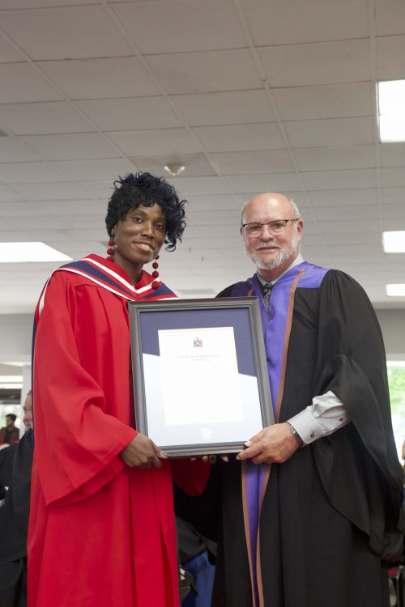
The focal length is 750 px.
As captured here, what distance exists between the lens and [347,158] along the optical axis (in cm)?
625

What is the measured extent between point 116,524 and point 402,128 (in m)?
4.28

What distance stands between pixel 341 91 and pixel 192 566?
3153 millimetres

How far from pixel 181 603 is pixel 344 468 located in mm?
1599

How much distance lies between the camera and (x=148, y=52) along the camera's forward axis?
445 cm

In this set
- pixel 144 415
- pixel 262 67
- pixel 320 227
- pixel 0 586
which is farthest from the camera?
pixel 320 227

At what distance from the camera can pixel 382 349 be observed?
246 cm

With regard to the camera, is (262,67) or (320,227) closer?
(262,67)

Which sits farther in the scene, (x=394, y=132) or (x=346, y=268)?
(x=346, y=268)

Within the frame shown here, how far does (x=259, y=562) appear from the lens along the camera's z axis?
2.32m

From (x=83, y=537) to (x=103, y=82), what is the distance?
11.3 ft

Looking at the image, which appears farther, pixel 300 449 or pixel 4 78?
pixel 4 78

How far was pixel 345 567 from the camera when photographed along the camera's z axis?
230cm

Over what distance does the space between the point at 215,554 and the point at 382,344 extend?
62.8 inches

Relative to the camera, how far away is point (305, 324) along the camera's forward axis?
248cm

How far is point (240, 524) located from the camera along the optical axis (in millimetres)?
2391

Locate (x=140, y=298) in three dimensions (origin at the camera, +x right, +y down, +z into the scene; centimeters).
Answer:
(-21, -2, 252)

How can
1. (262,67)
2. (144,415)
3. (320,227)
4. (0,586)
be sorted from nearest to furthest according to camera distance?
(144,415), (0,586), (262,67), (320,227)

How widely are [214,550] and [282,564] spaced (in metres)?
1.44

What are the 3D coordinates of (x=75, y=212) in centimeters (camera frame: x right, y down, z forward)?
(-134, -97, 795)

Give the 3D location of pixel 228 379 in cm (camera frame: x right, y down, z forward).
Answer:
(8, 24, 231)

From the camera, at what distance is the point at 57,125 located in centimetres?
562

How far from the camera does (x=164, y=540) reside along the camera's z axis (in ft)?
7.65
